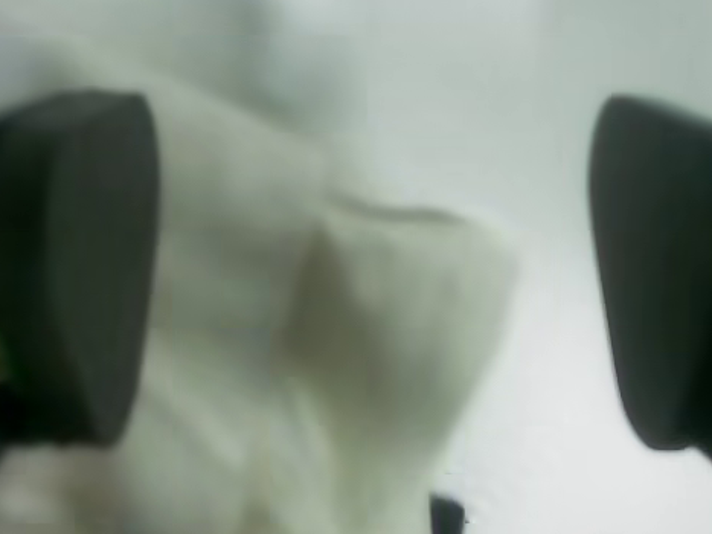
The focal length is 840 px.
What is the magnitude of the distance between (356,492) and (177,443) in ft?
0.141

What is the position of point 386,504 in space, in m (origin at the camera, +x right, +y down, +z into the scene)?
(0.007, 0.055, 0.201)

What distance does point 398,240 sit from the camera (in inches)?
7.64

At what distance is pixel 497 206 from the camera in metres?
0.201

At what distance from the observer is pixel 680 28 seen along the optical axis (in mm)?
199

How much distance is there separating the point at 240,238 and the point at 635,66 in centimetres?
10.4

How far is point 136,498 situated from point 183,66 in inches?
3.82

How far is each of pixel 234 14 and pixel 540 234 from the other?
90 mm

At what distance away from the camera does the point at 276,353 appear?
19.4 cm

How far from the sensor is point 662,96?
20.0 centimetres

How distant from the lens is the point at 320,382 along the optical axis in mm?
196

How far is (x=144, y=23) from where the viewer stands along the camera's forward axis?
0.619 ft

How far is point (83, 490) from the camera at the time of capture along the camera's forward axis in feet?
0.621

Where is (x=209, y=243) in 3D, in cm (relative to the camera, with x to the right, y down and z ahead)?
(-3.3, -0.6, 18.7)

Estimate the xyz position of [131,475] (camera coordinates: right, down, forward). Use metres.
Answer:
(-0.049, 0.045, 0.189)

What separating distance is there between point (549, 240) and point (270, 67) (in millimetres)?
79

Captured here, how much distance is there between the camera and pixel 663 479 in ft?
0.690
